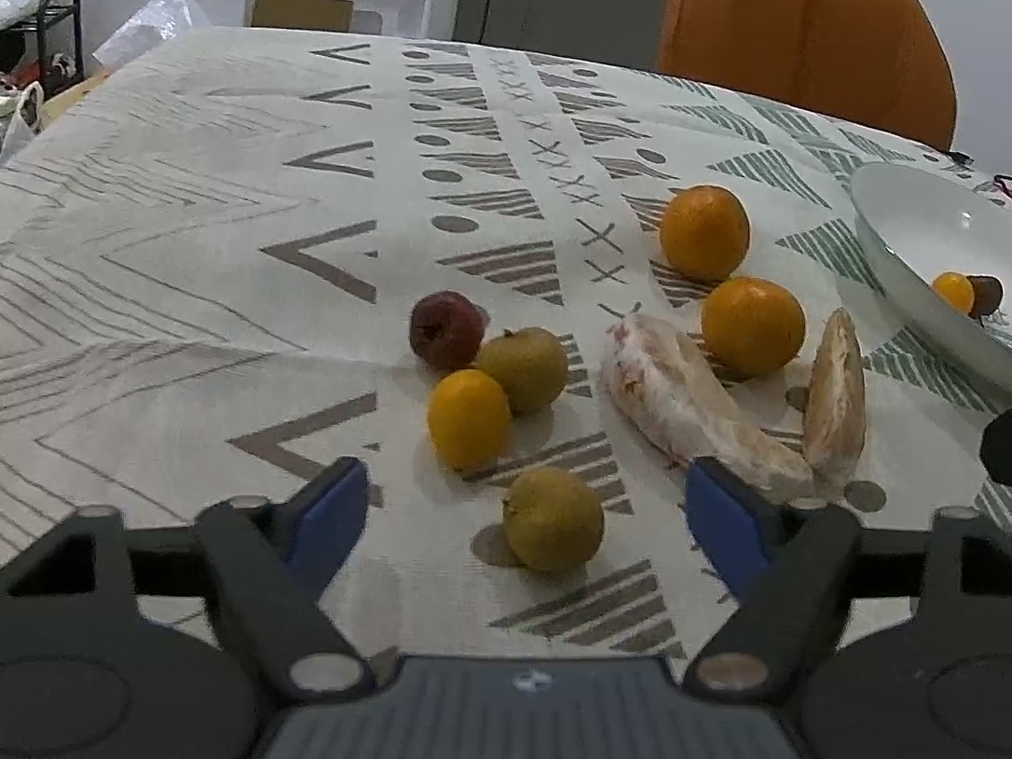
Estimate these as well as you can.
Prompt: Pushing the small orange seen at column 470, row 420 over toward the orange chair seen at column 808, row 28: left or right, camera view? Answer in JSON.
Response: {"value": "right"}

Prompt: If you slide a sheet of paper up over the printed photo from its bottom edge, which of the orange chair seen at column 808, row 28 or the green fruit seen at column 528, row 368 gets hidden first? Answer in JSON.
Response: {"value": "the green fruit"}

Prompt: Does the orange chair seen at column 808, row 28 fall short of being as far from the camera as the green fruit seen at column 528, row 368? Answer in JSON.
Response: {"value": "no"}

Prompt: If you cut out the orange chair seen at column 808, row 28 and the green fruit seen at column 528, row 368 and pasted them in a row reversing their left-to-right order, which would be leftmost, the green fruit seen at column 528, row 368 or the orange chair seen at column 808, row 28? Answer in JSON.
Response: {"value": "the orange chair"}

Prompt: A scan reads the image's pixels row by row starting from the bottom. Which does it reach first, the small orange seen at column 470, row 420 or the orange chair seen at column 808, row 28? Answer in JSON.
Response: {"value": "the small orange"}

